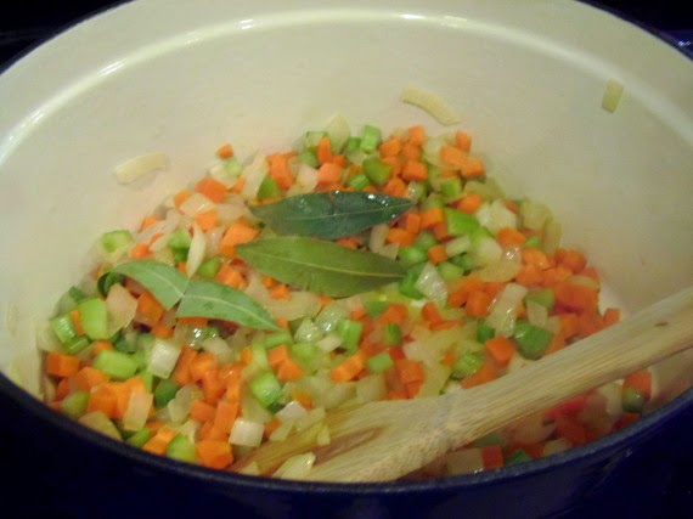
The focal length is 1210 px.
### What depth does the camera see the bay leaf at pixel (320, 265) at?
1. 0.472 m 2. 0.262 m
1

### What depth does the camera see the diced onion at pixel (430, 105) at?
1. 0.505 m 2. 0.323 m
1

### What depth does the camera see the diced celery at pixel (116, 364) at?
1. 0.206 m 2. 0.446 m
2

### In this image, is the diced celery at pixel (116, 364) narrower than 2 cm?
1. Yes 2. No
1

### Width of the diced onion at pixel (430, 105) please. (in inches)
0.3 in

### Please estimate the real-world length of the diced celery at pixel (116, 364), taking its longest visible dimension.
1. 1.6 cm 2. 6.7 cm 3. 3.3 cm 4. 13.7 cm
1

